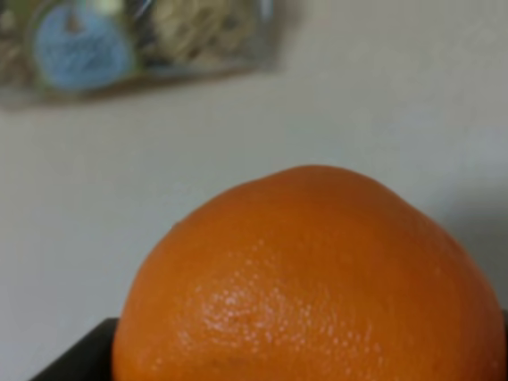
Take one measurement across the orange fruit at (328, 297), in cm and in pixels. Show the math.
Physical span ≈ 6.2 cm
Opposite edges: (129, 297), (494, 297)
Apparent span = 494 − 129 = 365 px
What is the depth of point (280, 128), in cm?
22.9
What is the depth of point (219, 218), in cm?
8.8
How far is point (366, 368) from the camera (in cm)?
7.8
